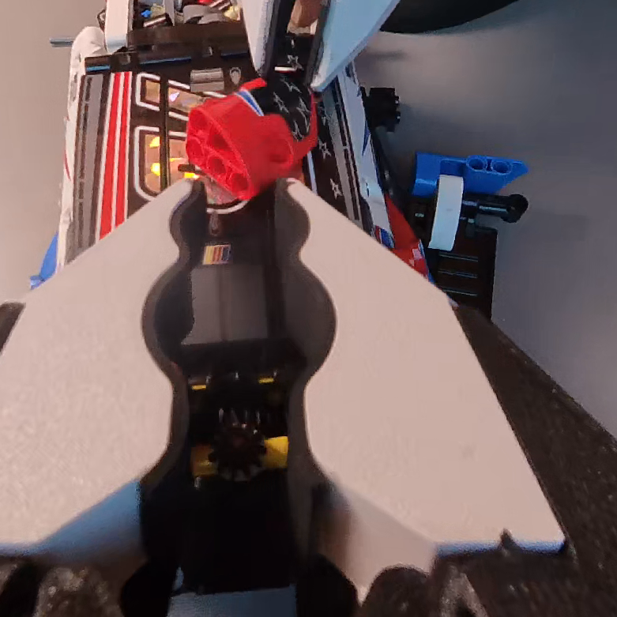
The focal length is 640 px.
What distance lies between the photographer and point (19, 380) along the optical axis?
8.0cm

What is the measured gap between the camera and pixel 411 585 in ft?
0.21

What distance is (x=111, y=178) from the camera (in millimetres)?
156

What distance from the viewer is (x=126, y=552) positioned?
0.07 meters

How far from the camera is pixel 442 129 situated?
0.837 feet
